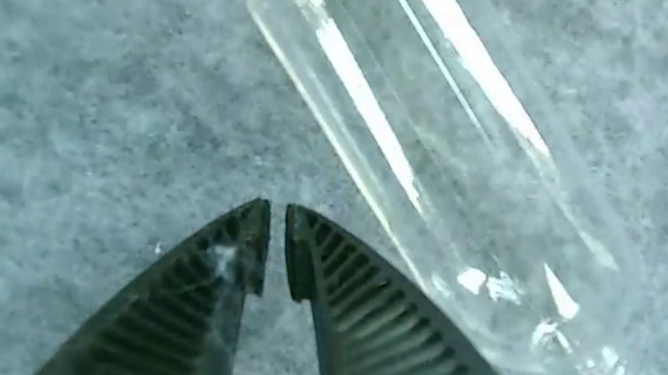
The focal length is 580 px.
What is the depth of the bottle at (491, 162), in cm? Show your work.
Actual size ≈ 5.3 cm
Edges: (382, 225), (559, 124)
Size in pixels = √((559 − 382)² + (225 − 124)²) = 204 px
Distance = focal length × actual size ÷ size in pixels = 580 × 5.3 ÷ 204 = 15.1 cm
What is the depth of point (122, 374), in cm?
7.9
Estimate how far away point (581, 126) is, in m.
0.148
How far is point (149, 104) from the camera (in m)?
0.125
